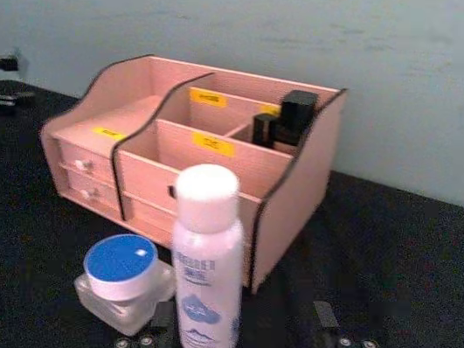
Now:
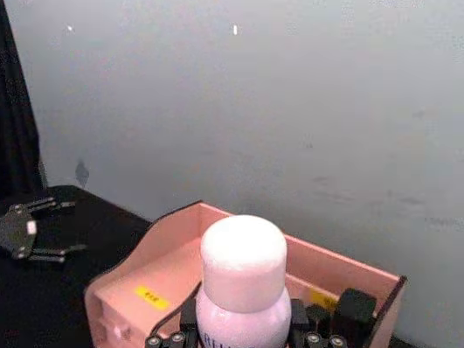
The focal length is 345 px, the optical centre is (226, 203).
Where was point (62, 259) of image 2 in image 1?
[11, 103]
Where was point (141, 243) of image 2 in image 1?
[93, 89]
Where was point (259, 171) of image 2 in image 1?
[207, 25]
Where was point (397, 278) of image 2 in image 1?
[337, 90]
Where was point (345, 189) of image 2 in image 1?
[292, 30]
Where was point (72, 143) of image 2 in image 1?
[2, 28]
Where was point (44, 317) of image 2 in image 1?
[2, 178]
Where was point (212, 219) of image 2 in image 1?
[164, 71]
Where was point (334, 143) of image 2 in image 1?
out of view
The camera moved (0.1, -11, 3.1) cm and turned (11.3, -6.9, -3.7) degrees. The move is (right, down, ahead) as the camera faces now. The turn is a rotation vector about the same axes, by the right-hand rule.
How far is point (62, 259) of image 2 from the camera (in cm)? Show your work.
In image 1: (11, 103)
Lens distortion: small
Corrected for the turn = (11, 103) rotated by (-11.3, 6.9, 3.7) degrees = (76, 167)
Shift in y = 167 - 259 = -92 px
Pixels from centre = 167 - 203 = -36 px
Depth = (focal length * move down - pixels from centre * move ahead) / shift = (345 * (-11) - (-36) * 3.1) / (-92) = (-3795 - (-111.6)) / (-92) = -3683.4 / (-92) = 40.0 cm
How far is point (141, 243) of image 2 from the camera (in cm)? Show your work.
In image 1: (93, 89)
Lens distortion: small
Corrected for the turn = (93, 89) rotated by (-11.3, 6.9, 3.7) degrees = (148, 157)
Shift in y = 157 - 243 = -86 px
Pixels from centre = 157 - 203 = -46 px
Depth = (focal length * move down - pixels from centre * move ahead) / shift = (345 * (-11) - (-46) * 3.1) / (-86) = (-3795 - (-142.6)) / (-86) = -3652.4 / (-86) = 42.5 cm
